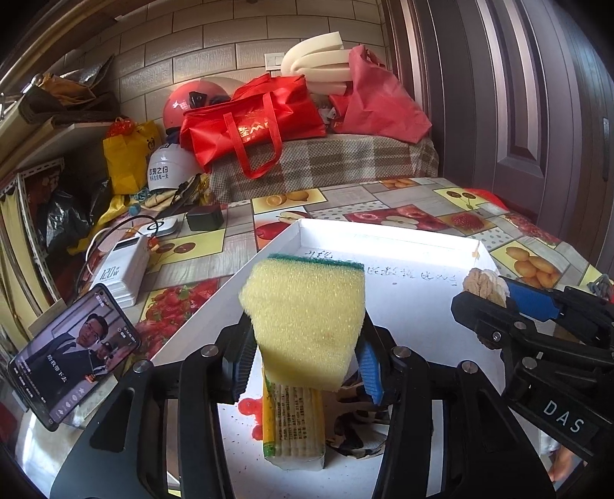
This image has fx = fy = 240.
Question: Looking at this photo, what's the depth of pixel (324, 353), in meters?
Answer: 0.080 m

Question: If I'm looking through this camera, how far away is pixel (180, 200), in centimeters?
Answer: 64.0 cm

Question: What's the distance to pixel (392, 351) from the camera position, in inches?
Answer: 3.1 in

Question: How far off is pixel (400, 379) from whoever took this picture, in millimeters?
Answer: 66 mm

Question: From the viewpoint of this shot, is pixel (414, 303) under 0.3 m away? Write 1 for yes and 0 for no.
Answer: 1

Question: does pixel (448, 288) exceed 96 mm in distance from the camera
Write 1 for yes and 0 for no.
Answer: 1

